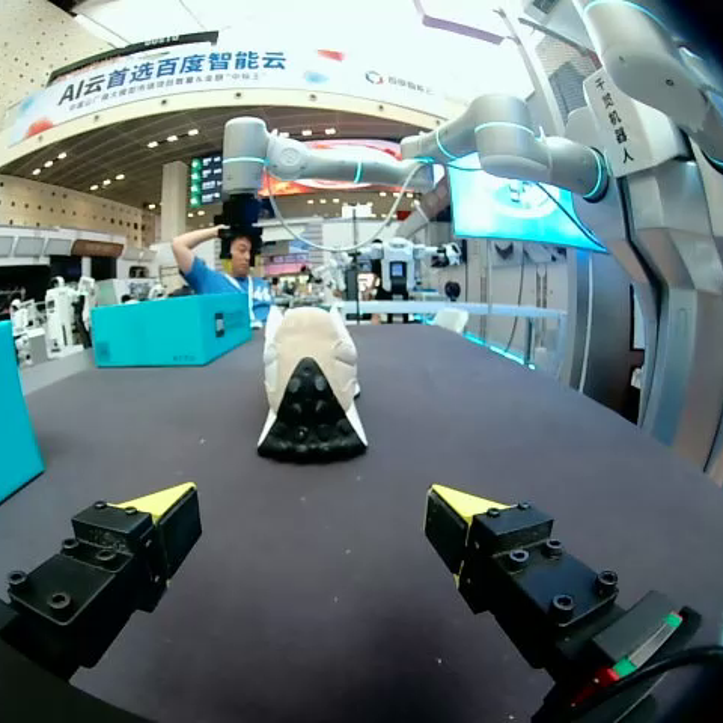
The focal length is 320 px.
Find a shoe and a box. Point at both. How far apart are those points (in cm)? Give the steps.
Shoe: pixel (312, 425), depth ≈ 24.7 cm
Box: pixel (183, 330), depth ≈ 59.2 cm
Offset across the image ≈ 28.6 cm
Depth offset = 59.2 - 24.7 = 34.5 cm
Straight-line distance = sqrt(offset across the image^2 + depth offset^2) = sqrt(28.6^2 + 34.5^2) = 44.8 cm
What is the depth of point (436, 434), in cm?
29.1
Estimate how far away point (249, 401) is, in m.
0.40
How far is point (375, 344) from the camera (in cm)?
77.8
